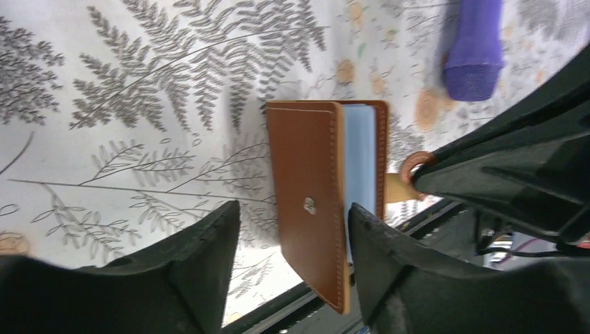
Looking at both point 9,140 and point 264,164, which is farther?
point 264,164

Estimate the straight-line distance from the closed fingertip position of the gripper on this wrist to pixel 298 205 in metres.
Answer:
0.026

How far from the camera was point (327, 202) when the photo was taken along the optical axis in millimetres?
144

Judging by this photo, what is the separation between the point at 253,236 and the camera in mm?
204

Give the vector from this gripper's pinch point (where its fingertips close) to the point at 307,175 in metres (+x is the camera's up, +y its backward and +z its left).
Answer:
(0.016, -0.007, -0.008)

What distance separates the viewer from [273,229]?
21.3 centimetres

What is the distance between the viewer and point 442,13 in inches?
10.95

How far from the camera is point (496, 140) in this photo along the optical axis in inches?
5.93

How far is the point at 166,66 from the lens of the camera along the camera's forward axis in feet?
0.502

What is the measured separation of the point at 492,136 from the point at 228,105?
0.478 ft

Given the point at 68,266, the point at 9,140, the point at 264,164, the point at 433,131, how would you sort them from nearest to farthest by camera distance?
the point at 9,140
the point at 68,266
the point at 264,164
the point at 433,131

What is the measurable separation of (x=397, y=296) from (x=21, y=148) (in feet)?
0.518

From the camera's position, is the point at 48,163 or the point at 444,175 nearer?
the point at 48,163

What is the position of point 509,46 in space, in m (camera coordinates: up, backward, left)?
(0.154, -0.370, -0.267)

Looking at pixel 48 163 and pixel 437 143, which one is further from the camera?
pixel 437 143

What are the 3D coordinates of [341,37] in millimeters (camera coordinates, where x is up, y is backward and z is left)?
(96, -215, -33)

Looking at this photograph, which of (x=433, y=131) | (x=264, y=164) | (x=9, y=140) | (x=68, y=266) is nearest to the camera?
(x=9, y=140)

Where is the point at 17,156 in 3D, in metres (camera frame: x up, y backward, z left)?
(0.006, -0.127, 0.119)

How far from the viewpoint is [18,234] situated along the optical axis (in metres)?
0.132

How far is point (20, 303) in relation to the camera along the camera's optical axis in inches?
1.39

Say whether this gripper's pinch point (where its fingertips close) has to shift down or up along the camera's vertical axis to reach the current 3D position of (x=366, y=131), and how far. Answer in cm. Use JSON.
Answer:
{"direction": "up", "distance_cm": 3.8}

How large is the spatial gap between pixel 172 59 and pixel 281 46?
0.223 feet

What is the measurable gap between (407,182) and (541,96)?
0.077m

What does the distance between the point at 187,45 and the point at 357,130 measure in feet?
0.326

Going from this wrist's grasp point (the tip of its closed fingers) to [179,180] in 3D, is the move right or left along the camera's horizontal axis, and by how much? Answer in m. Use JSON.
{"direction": "left", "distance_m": 0.063}

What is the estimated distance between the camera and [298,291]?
0.791ft
